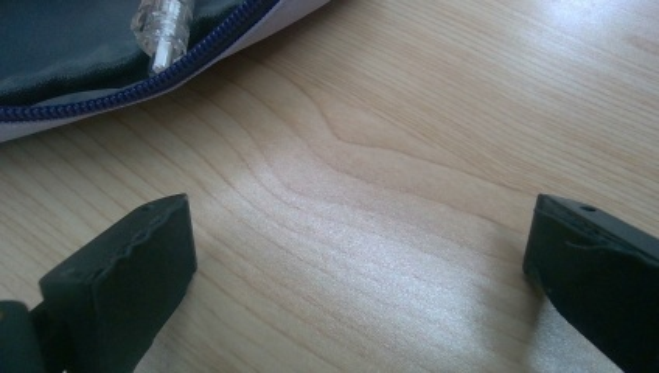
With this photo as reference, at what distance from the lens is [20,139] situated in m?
0.116

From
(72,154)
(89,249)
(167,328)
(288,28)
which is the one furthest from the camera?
(288,28)

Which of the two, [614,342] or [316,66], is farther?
[316,66]

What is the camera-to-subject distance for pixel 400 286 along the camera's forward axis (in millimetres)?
94

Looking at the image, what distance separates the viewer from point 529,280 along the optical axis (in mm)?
95

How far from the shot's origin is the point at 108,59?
4.56 inches

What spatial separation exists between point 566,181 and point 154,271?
0.393 feet

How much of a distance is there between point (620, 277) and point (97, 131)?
0.151m

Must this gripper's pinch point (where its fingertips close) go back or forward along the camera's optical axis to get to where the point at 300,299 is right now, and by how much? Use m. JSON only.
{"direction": "back", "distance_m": 0.020}

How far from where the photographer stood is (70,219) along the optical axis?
0.103 meters

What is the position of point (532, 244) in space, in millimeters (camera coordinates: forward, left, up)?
(83, -50, -14)

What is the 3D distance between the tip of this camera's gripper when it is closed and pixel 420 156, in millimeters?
27

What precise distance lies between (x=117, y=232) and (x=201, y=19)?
8.3cm

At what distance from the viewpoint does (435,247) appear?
9.9 centimetres

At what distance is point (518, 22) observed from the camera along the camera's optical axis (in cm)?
14.1

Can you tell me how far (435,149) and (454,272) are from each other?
0.041 metres

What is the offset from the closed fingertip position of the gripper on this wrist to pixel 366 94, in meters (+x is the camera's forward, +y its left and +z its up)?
(0.012, -0.005, 0.040)

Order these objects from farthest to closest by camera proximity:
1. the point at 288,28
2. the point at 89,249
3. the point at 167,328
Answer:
1. the point at 288,28
2. the point at 167,328
3. the point at 89,249

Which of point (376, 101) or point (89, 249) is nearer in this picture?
point (89, 249)

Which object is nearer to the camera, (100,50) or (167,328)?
(167,328)

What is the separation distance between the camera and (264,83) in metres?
0.127

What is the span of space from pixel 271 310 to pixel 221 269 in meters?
0.019

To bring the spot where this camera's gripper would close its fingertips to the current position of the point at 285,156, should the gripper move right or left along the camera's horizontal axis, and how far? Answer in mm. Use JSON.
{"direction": "left", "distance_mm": 23}

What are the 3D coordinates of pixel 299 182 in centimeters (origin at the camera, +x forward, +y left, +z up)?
(10.8, 0.9, 0.1)

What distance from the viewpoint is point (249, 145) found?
115mm

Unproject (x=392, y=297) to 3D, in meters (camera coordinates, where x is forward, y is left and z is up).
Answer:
(0.093, -0.017, -0.031)
